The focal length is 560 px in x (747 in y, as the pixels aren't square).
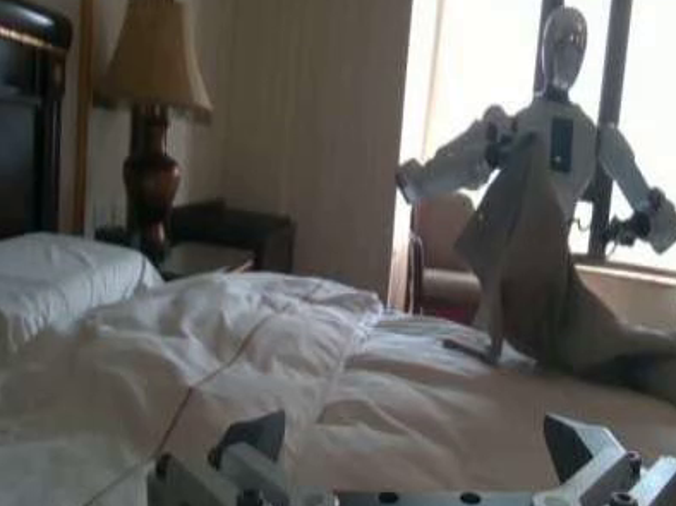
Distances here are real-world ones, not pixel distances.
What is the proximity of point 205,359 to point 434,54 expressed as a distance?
385.0cm

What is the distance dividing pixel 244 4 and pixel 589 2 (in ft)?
9.300

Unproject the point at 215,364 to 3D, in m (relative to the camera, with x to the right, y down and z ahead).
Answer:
(-0.212, 0.147, 1.010)

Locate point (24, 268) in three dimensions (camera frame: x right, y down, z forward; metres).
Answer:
(-0.729, 0.026, 1.379)

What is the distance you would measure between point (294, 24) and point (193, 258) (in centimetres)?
175.1

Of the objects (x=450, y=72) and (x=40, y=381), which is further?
(x=450, y=72)

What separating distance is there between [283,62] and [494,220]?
238.1cm

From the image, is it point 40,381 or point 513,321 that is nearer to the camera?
point 40,381

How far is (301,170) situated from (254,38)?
2.283 ft

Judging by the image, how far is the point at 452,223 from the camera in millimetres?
3823

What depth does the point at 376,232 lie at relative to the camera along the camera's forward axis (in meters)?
3.590

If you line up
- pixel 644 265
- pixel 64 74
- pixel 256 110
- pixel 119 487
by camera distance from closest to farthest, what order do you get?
pixel 119 487, pixel 64 74, pixel 256 110, pixel 644 265

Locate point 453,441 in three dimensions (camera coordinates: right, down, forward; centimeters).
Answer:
(20.6, 24.7, 96.4)

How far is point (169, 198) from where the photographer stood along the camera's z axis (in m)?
2.260

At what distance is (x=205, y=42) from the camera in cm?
322.7

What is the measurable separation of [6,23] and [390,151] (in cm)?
230.9

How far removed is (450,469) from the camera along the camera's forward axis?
2.855ft

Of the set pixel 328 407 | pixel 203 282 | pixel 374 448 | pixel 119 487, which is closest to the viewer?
pixel 119 487

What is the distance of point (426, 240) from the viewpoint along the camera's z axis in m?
3.887

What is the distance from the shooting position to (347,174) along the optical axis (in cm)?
360.2

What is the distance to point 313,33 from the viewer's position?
360.7cm

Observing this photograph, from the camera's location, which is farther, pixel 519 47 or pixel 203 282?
pixel 519 47

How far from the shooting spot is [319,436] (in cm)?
90.5
